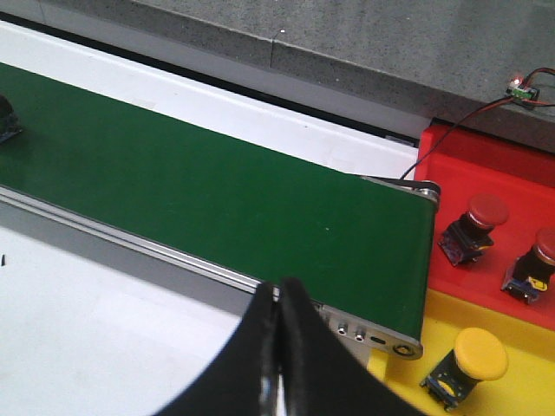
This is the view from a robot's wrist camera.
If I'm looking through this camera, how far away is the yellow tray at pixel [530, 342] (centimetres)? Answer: 38.6
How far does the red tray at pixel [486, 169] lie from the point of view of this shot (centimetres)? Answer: 55.6
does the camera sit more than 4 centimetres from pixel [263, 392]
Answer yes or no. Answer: Yes.
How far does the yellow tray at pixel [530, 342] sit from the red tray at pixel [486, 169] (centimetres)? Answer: 24.2
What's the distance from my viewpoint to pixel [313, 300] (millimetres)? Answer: 327
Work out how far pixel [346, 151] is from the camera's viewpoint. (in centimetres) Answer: 55.5
